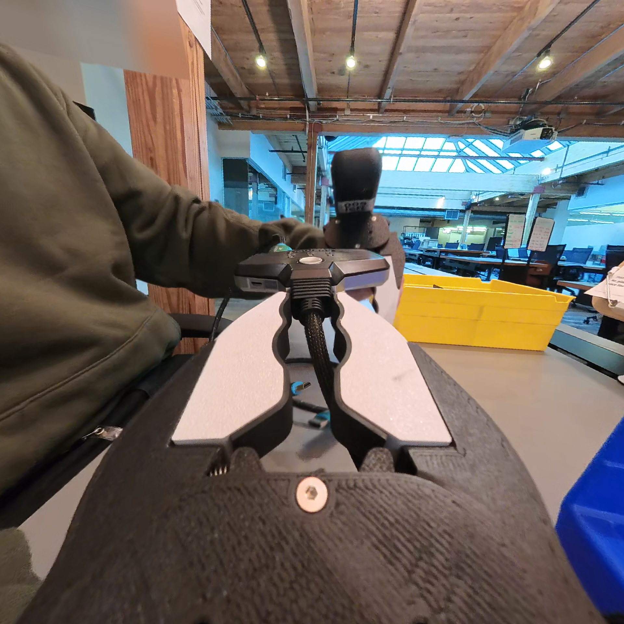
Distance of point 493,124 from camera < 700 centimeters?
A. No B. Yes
B.
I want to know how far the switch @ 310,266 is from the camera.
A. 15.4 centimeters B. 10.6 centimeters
A.
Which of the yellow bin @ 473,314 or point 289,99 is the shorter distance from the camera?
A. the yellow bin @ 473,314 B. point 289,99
A.
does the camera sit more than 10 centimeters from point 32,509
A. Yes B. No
A.
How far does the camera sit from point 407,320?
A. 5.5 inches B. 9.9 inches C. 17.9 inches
C.
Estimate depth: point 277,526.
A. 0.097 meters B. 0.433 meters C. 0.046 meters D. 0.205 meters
C.
